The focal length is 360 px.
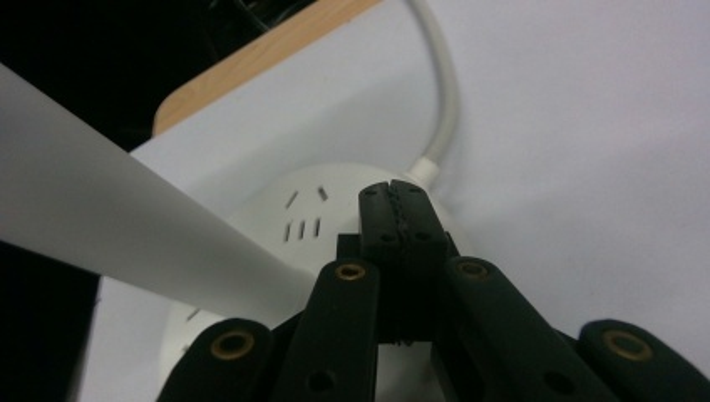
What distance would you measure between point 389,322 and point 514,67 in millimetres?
144

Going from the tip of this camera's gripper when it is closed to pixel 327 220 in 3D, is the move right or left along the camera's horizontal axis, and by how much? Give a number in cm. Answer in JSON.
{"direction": "left", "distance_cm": 2.0}

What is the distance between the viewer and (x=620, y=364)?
0.050 metres

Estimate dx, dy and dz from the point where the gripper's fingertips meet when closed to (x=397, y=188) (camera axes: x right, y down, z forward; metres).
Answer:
(0.003, -0.011, -0.010)

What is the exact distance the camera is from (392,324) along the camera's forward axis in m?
0.081

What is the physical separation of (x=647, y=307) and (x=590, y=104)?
0.081 meters

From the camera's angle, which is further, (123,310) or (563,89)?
(123,310)

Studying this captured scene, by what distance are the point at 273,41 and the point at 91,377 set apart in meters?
0.279

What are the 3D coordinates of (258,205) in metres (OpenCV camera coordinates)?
(-0.041, 0.002, 0.155)

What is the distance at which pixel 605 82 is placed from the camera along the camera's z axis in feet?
0.480

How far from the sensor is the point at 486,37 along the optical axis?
188mm

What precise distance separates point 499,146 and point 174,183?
20.4 cm

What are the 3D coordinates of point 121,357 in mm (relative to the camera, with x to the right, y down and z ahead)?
(-119, 80, 184)

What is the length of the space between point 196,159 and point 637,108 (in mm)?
240

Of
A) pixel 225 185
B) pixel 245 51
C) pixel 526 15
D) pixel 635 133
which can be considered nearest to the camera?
pixel 635 133

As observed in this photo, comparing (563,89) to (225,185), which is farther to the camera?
(225,185)

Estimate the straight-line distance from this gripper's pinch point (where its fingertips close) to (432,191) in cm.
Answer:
4.9

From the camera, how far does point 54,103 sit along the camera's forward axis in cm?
6.2

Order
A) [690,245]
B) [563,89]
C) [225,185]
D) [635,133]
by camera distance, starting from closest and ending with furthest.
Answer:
[690,245], [635,133], [563,89], [225,185]

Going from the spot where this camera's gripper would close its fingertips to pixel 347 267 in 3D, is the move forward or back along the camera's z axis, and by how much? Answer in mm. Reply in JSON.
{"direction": "back", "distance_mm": 39}

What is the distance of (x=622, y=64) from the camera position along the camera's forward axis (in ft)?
0.484

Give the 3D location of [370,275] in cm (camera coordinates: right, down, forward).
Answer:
(0.3, 1.5, 7.2)

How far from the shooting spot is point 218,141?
0.246 metres

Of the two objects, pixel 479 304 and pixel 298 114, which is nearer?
pixel 479 304

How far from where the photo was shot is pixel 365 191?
0.342ft

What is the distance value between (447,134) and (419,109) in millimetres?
26

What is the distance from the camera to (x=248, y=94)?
259 mm
